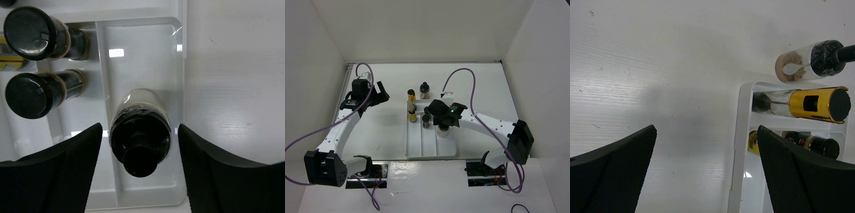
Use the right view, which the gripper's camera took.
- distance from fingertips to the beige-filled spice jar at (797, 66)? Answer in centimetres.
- ~25.6 cm
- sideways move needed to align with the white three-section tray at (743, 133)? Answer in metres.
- 0.062 m to the right
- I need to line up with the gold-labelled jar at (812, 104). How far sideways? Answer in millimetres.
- 126 mm to the right
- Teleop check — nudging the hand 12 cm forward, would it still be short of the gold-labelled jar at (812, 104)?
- no
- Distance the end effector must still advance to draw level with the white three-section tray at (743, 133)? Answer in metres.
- ~0.085 m
